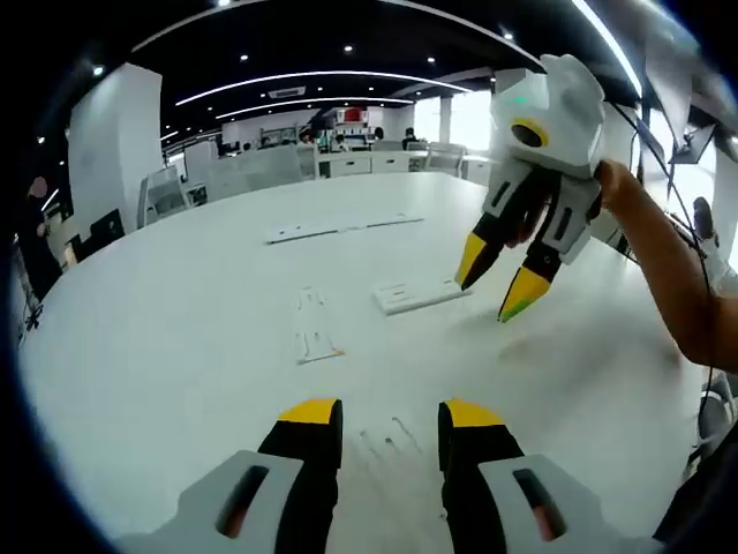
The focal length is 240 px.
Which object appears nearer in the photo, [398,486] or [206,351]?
[398,486]

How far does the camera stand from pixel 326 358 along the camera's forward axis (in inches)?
7.31

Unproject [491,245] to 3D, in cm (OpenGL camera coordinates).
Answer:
(8.7, 3.3, -18.6)

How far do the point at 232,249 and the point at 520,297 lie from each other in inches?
16.65

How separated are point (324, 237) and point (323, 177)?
2.089 m

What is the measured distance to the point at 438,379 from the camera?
0.556ft

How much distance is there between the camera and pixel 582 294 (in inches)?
10.03

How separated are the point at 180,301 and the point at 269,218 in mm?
308

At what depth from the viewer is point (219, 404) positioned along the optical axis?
13.8cm

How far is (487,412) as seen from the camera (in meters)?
0.087

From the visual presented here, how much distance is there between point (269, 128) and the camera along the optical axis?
5232mm

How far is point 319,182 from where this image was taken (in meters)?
0.828

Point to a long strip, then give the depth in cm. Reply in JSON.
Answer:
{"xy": [334, 226], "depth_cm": 42.4}

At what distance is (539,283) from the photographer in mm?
149

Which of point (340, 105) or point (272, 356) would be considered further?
point (340, 105)

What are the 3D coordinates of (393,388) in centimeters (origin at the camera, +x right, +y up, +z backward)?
(0.5, -7.3, -16.4)

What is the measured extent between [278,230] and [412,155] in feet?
8.006

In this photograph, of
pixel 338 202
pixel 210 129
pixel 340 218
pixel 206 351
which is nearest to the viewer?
pixel 206 351

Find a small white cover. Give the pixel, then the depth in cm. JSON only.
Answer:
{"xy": [311, 329], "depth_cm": 21.3}

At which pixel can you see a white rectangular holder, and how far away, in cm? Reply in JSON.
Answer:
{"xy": [418, 294], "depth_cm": 25.6}

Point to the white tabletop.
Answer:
(149, 346)
